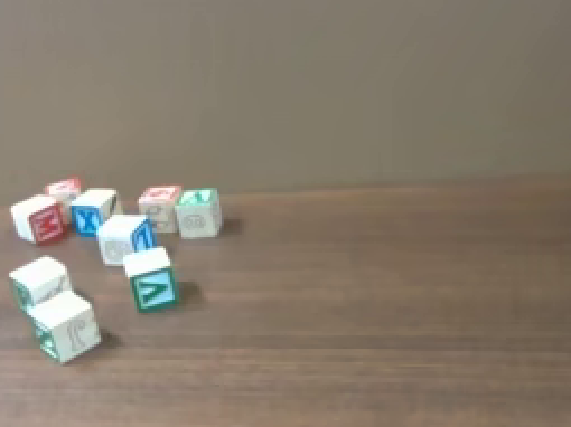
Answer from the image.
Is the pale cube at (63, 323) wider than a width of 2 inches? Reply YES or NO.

NO

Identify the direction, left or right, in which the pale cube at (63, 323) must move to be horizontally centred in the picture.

right

